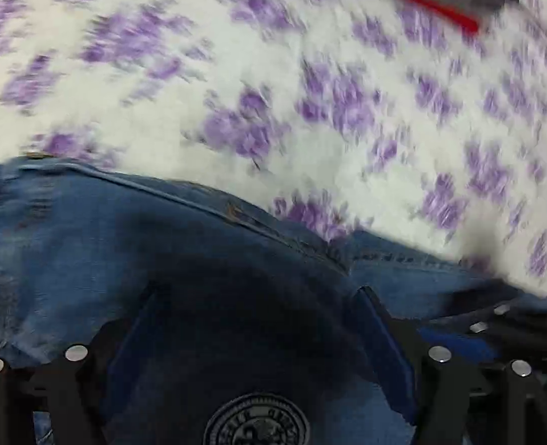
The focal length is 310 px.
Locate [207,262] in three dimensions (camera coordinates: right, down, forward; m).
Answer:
(-0.025, 0.015, 0.116)

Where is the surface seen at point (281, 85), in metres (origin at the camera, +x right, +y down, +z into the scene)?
(0.006, -0.085, 0.181)

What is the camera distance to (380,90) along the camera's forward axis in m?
0.214

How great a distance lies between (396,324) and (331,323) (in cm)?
3.9

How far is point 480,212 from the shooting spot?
220mm

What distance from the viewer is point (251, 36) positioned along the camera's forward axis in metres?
0.179

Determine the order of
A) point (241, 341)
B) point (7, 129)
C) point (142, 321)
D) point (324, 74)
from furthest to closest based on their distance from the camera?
point (324, 74)
point (7, 129)
point (241, 341)
point (142, 321)

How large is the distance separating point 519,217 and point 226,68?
0.967ft

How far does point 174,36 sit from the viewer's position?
0.553 ft

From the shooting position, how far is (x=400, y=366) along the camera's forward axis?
7.5cm

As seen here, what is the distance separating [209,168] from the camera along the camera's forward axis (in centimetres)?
15.8

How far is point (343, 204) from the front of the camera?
186 millimetres

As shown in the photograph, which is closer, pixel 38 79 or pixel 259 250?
pixel 259 250

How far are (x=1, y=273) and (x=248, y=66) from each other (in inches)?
6.89

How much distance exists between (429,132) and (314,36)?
11.8cm

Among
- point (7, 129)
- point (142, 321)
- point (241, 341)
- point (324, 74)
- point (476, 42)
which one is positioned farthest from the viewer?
point (476, 42)

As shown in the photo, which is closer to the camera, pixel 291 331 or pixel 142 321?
pixel 142 321

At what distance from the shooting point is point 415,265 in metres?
0.173

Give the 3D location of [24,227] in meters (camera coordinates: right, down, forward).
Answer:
(-0.103, 0.003, 0.098)

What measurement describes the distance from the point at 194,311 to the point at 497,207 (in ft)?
0.872

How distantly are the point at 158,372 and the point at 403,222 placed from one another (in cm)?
17.1

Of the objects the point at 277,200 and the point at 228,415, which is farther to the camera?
the point at 277,200

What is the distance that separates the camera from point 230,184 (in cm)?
16.1
